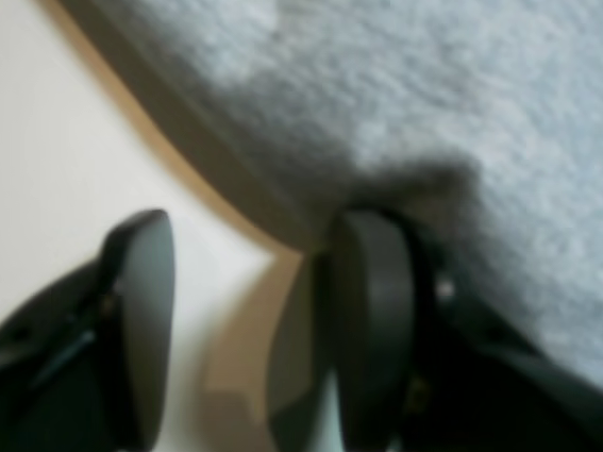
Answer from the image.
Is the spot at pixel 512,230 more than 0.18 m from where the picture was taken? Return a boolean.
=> false
